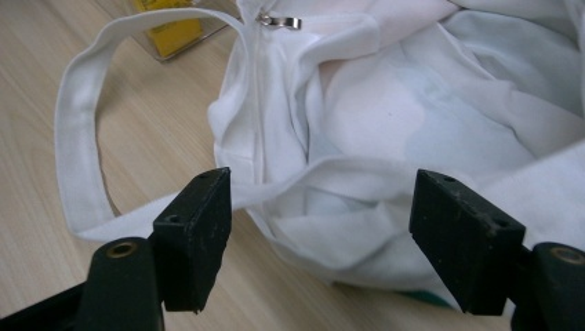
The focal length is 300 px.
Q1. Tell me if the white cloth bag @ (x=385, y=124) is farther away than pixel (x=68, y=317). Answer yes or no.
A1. Yes.

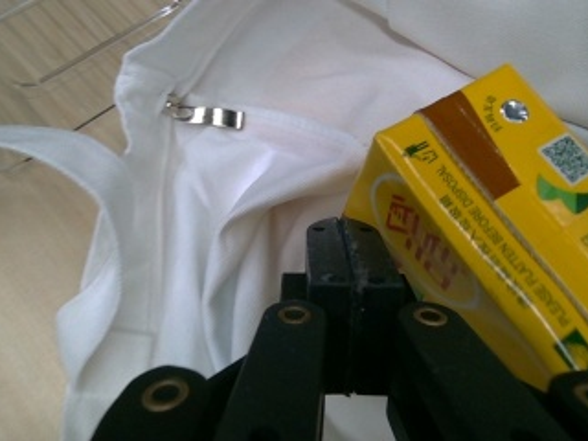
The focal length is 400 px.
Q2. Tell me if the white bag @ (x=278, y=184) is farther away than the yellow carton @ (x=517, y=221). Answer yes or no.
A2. Yes.

